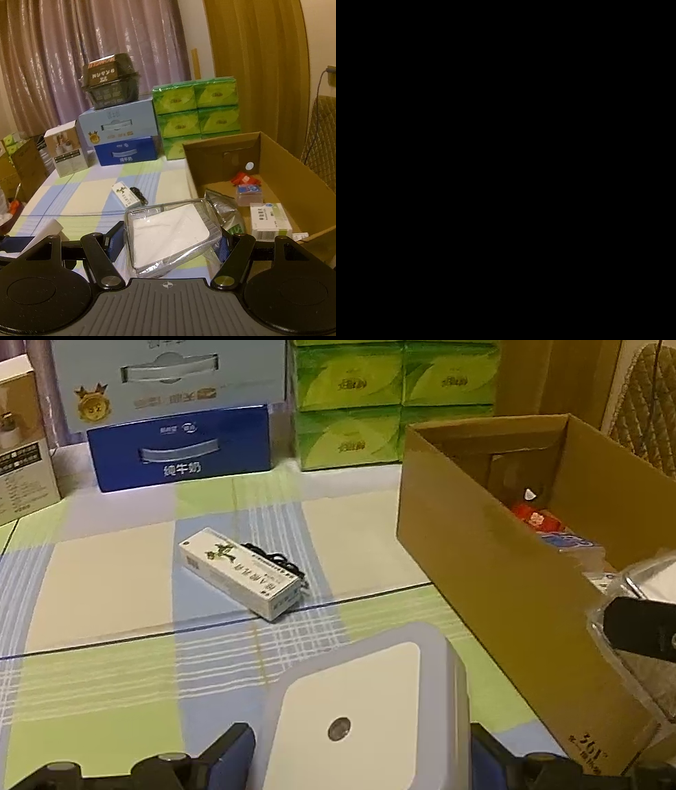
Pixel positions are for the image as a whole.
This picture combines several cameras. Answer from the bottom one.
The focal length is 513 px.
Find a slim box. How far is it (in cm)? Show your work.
Position in the image: (240, 578)
Endpoints: (226, 594), (252, 550)
Apparent size = sqrt((252 - 226)**2 + (594 - 550)**2) = 51 px
Actual size ~ 4.6 cm
Distance = focal length * actual size / apparent size = 513 * 4.6 / 51 = 46.3 cm
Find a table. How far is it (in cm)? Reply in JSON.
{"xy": [21, 611], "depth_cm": 42.5}
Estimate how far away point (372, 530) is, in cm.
54.6
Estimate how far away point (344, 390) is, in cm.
57.5
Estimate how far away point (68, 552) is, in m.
0.494
